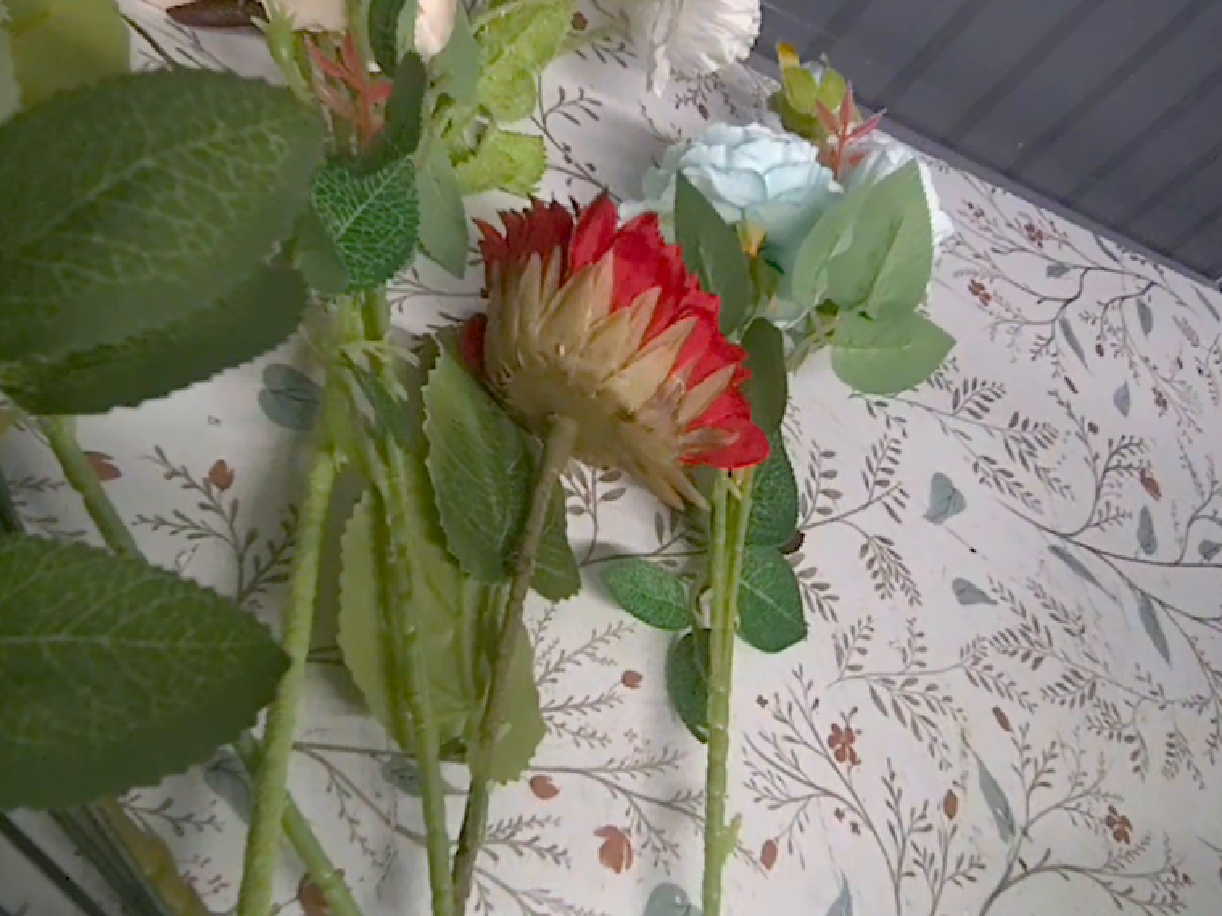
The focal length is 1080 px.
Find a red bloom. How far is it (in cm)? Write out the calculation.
Position in the image: (611, 359)
Opposite edges: (507, 212), (690, 470)
Size in pixels = sqrt((690 - 507)^2 + (470 - 212)^2) = 316 px
Physical size: about 8.2 cm
Distance from the camera = focal length * physical size / size in pixels = 1080 * 8.2 / 316 = 28.0 cm
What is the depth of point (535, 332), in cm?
28.3
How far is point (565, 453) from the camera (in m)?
0.297
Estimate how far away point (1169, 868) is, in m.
0.417
